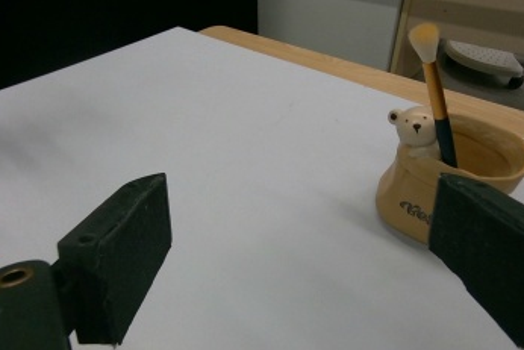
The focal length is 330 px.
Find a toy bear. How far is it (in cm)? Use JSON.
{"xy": [412, 120], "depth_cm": 19.6}
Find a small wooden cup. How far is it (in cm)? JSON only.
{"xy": [492, 150], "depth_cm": 22.8}
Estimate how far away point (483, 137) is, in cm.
23.0
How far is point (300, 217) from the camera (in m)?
0.269
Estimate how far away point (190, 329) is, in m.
0.205
